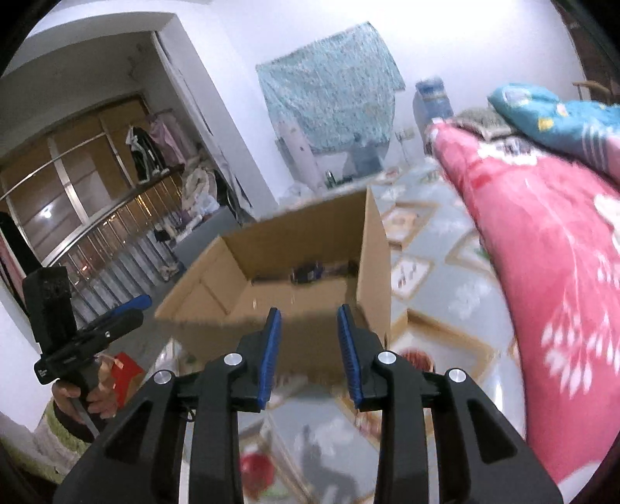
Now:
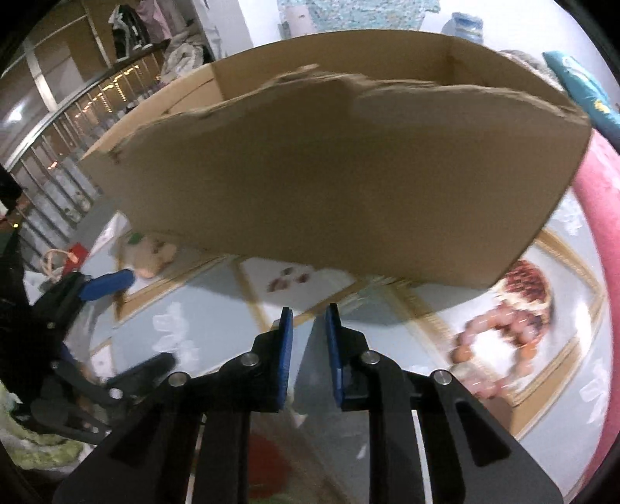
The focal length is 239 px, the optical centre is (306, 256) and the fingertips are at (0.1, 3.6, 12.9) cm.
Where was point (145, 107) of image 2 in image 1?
[186, 279]
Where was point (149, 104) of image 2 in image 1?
[188, 277]
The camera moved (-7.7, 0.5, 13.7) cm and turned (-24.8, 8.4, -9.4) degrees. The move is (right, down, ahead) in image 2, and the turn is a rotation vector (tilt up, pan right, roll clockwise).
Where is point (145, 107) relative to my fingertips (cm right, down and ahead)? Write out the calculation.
In image 1: (186, 279)
Lens distortion: too large to triangulate
Depth ≈ 16.2 cm
Right of the camera ≈ -16.2 cm
Down from the camera ≈ -14.8 cm
Offset = (right, down, depth) - fingertips = (-16.2, -14.8, 16.2) - (0.1, 3.6, 12.9) = (-16.3, -18.4, 3.3) cm
Between the fingers? no
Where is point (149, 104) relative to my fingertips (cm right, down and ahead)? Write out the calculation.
In image 1: (188, 277)
Lens distortion: too large to triangulate
Depth ≈ 16.5 cm
Right of the camera ≈ -16.0 cm
Down from the camera ≈ -15.4 cm
Offset = (right, down, depth) - fingertips = (-16.0, -15.4, 16.5) - (0.1, 3.6, 12.9) = (-16.1, -19.0, 3.6) cm
Between the fingers? no
